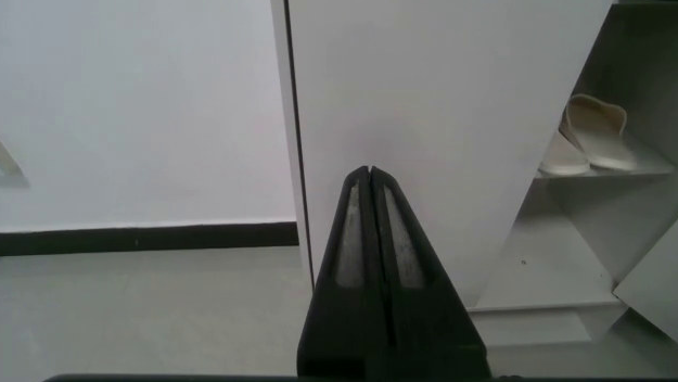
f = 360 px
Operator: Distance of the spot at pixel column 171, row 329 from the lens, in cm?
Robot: The spot at pixel column 171, row 329 sits about 62.4 centimeters away.
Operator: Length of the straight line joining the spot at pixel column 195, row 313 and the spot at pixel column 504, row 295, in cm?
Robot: Somewhere around 52.7 centimeters.
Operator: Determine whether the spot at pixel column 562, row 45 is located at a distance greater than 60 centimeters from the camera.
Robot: No
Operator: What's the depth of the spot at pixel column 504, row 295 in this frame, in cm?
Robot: Maybe 52.2 centimeters.
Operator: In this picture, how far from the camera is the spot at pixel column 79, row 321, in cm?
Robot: That's 63.8 centimeters.
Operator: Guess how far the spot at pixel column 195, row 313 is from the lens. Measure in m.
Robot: 0.645 meters.
